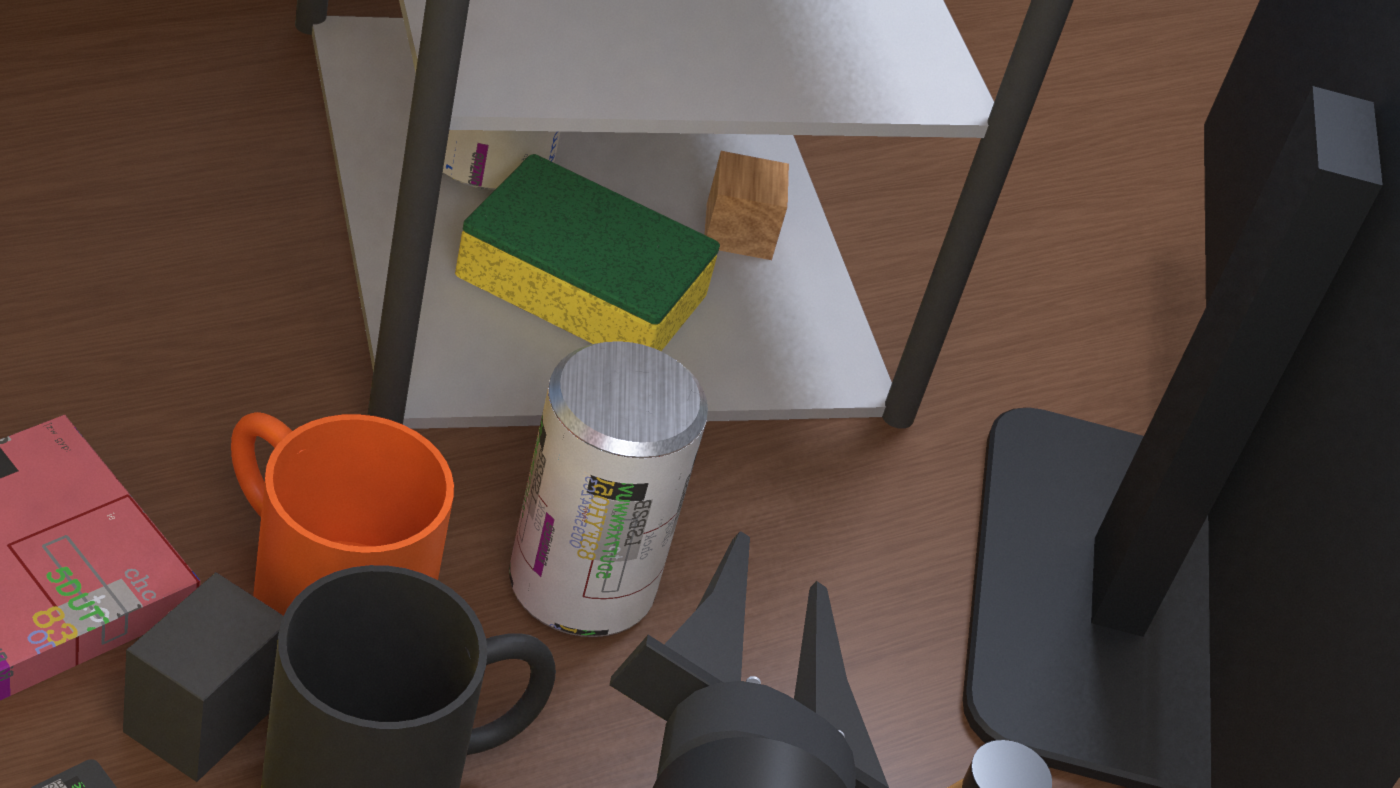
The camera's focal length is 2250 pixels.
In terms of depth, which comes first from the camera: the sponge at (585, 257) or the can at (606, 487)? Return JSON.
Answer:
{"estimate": "can"}
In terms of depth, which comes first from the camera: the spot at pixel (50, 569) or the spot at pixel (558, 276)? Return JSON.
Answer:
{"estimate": "spot at pixel (50, 569)"}
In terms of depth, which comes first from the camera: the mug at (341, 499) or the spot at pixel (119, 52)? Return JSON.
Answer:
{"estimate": "mug at (341, 499)"}
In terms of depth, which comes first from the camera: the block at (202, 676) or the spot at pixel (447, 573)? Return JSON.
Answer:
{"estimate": "block at (202, 676)"}
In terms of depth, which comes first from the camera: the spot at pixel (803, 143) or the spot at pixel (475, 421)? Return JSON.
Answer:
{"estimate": "spot at pixel (475, 421)"}
